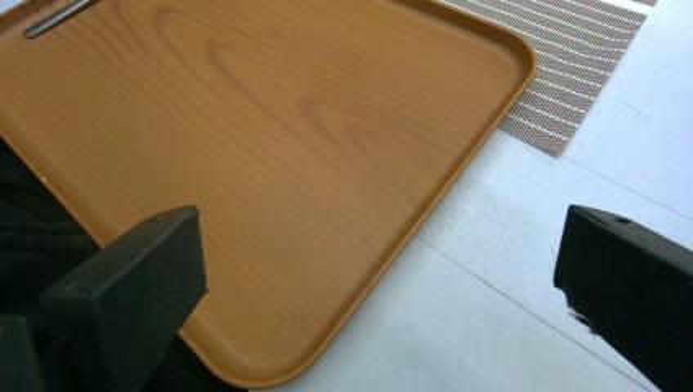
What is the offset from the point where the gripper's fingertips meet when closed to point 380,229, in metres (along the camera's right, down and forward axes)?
(0.009, 0.011, 0.076)

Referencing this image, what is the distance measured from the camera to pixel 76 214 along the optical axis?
0.197 meters

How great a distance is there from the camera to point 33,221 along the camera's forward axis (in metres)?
0.211

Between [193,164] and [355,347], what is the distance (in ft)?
0.470

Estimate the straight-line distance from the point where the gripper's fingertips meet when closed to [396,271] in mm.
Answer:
77

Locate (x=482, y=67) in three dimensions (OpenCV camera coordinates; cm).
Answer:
(9.1, -8.5, 23.6)

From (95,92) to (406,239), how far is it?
245 mm

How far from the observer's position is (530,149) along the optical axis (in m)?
0.208

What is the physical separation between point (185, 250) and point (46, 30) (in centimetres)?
33.9

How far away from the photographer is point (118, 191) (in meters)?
0.213

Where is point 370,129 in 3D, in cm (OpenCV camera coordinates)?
(1.5, -4.1, 22.0)

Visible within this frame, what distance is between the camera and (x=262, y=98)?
9.40 inches

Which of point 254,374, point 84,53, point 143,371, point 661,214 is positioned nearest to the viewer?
point 143,371

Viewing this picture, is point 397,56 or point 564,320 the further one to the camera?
point 397,56

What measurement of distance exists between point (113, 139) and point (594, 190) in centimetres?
29.4

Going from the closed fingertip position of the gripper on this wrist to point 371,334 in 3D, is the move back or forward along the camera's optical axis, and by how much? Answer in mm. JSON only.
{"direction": "forward", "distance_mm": 54}

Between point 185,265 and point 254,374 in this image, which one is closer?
point 185,265

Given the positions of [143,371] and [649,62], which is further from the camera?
[649,62]

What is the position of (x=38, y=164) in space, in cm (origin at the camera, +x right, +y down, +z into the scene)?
(-19.6, -2.0, 22.5)

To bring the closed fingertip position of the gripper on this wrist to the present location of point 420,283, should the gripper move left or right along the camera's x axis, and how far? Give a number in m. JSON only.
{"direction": "right", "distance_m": 0.028}

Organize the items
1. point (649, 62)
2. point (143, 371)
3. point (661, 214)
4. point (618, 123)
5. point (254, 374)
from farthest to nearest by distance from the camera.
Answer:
point (649, 62) → point (618, 123) → point (661, 214) → point (254, 374) → point (143, 371)

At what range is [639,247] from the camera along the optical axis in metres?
0.069

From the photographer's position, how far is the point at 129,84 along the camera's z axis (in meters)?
0.257

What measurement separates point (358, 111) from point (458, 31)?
0.099 meters

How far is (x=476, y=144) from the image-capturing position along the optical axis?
0.682 ft

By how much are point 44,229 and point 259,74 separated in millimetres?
163

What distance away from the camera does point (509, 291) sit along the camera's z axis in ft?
0.563
